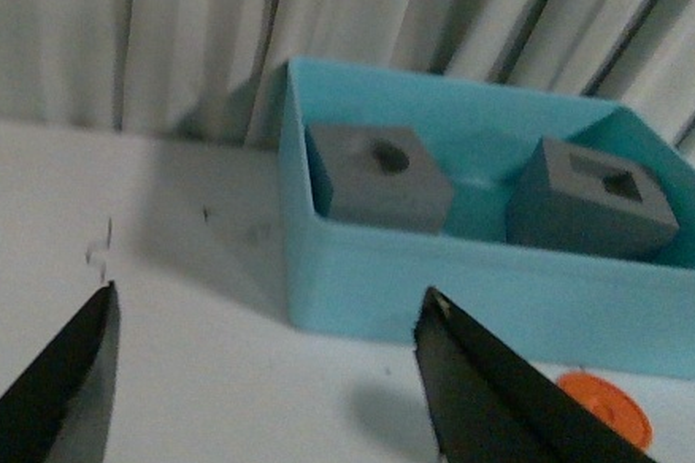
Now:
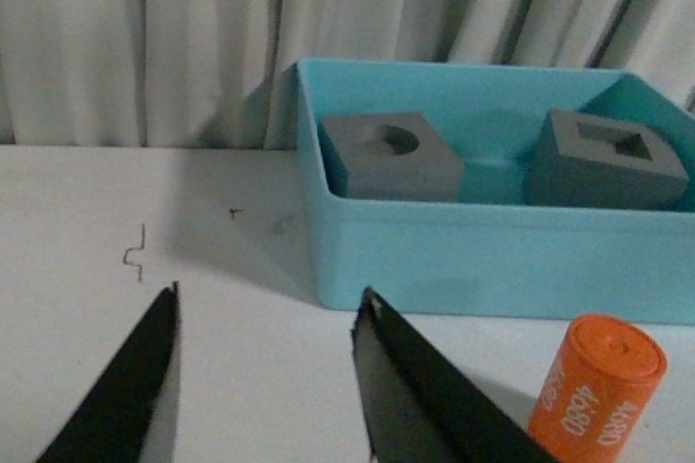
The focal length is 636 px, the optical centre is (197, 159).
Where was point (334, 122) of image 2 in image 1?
[322, 131]
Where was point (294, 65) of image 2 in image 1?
[285, 63]
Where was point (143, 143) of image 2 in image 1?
[117, 127]
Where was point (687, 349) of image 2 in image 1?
[657, 402]
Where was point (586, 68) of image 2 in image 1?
[582, 96]
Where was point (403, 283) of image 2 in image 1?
[380, 311]
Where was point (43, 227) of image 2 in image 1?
[3, 213]
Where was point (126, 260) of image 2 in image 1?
[88, 258]
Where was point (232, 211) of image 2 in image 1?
[206, 213]
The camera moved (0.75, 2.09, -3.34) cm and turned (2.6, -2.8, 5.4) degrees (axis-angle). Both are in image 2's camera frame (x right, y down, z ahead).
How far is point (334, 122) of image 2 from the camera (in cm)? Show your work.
Match in image 1: (322, 131)
Lens distortion: small
Without the rotation = (322, 131) rotated by (-2.6, 2.8, -5.4) degrees = (353, 146)
Disparity in y = 146 - 122 = 24 px
Pixels from centre = 146 - 159 = -13 px
Depth = (focal length * move down - pixels from centre * move ahead) / disparity = (636 * 2.09 - (-13) * (-3.34)) / 24 = (1329.24 - 43.42) / 24 = 1285.82 / 24 = 53.6 cm
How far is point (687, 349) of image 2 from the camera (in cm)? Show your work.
Match in image 1: (657, 402)
Lens distortion: small
Without the rotation = (657, 402) rotated by (-2.6, 2.8, -5.4) degrees = (739, 397)
Disparity in x = 739 - 687 = 52 px
Pixels from centre = 739 - 197 = 542 px
Depth = (focal length * move right - pixels from centre * move ahead) / disparity = (636 * 0.75 - 542 * (-3.34)) / 52 = (477 - (-1810.28)) / 52 = 2287.28 / 52 = 44.0 cm
